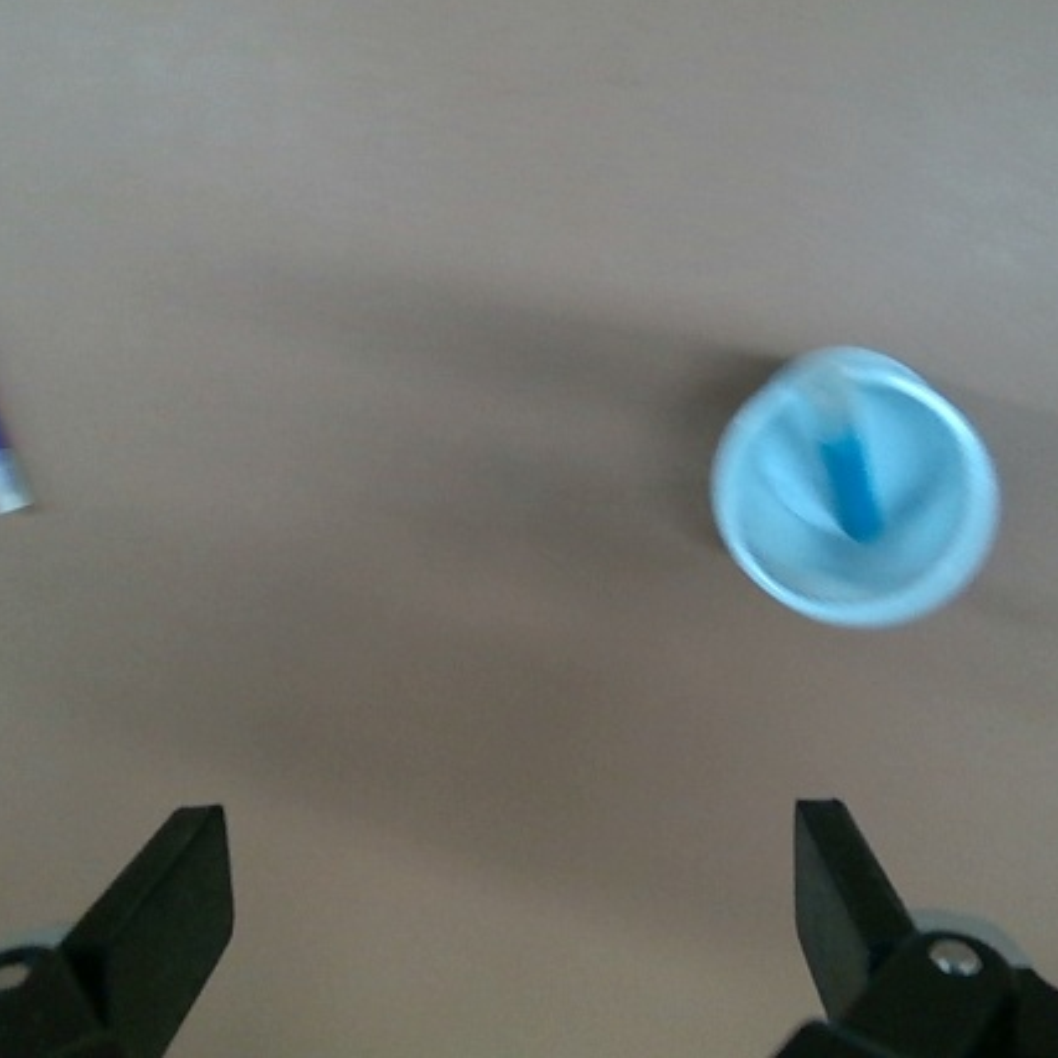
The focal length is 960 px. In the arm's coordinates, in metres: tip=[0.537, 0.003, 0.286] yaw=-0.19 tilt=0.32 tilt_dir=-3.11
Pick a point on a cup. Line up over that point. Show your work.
Cup: pixel (769, 541)
Spot straight below the gripper: (740, 484)
Error right in the picture: about 0.020 m
Error up in the picture: about -0.009 m
Picture right, in the arm's axes = (cos(yaw), sin(yaw)) = (cos(-0.19), sin(-0.19)) = (0.982, -0.189)
Picture up, in the arm's axes = (-sin(yaw), cos(yaw)) = (0.189, 0.982)
Move = error right * picture right + error up * picture up = 0.020 * (0.982, -0.189) + (-0.009) * (0.189, 0.982) = (0.018, -0.013) m
New position = tip + move = (0.537, 0.003) + (0.018, -0.013) = (0.555, -0.010) m
Length of the move = sqrt(0.018^2 + (-0.013)^2) = 0.022 m
Already lined up (within 0.02 m)? 0.022 >= 0.02, so no
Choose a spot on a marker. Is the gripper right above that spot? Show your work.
Marker: pixel (856, 484)
Spot straight below the gripper: (740, 484)
Error right in the picture: about 0.051 m
Error up in the picture: about 0.013 m
Picture right, in the arm's axes = (cos(yaw), sin(yaw)) = (cos(-0.19), sin(-0.19)) = (0.982, -0.189)
Picture up, in the arm's axes = (-sin(yaw), cos(yaw)) = (0.189, 0.982)
Move = error right * picture right + error up * picture up = 0.051 * (0.982, -0.189) + 0.013 * (0.189, 0.982) = (0.053, 0.003) m
New position = tip + move = (0.537, 0.003) + (0.053, 0.003) = (0.590, 0.006) m
Length of the move = sqrt(0.053^2 + 0.003^2) = 0.053 m
Lined up (within 0.02 m)? 0.053 >= 0.02, so no
